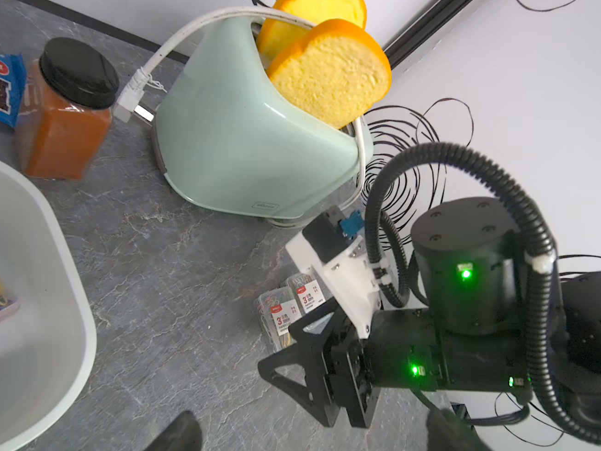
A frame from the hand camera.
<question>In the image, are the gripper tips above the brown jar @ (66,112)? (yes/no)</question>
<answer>no</answer>
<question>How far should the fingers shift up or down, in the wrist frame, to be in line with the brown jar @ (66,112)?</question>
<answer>7.1cm up</answer>
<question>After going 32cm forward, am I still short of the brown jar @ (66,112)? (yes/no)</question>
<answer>no</answer>
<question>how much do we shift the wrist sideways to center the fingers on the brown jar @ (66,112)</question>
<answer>16.7cm to the left</answer>
